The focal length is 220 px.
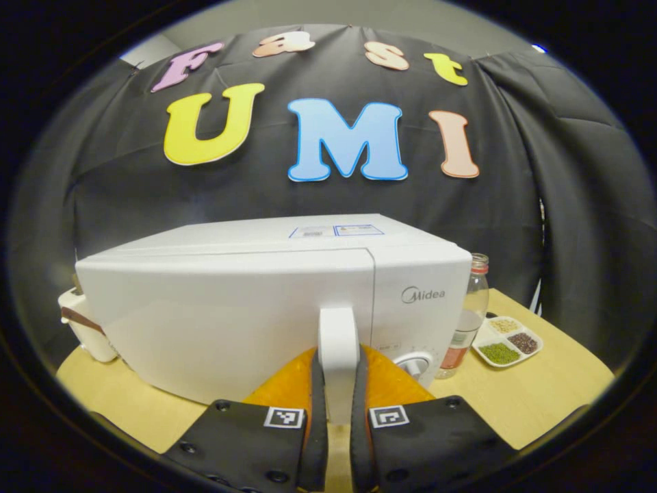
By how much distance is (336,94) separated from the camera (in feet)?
1.824

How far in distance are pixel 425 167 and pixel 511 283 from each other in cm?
66.5

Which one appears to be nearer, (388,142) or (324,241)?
(324,241)

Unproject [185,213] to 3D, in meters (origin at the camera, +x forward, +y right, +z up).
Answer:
(0.530, -0.414, 0.110)

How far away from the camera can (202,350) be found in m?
0.145

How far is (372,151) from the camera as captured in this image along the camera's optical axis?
1.948ft

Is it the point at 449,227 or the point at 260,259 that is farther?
the point at 449,227

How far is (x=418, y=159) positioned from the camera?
0.611 metres

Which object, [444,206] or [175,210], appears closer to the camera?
[175,210]

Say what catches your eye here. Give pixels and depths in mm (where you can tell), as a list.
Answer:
- white appliance (86, 329)
- wooden table (534, 397)
- white microwave oven (227, 307): 135 mm
- red label (453, 357): 252 mm

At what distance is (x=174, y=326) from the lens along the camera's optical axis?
0.138 metres

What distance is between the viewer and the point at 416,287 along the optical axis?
0.452 feet

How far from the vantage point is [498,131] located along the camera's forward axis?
595 mm

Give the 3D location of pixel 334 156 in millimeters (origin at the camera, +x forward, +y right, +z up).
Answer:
(584, 15, 295)

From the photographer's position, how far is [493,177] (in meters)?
0.625

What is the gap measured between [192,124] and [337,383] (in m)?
0.793

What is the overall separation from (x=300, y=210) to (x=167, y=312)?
494mm

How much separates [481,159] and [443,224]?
1.180 ft
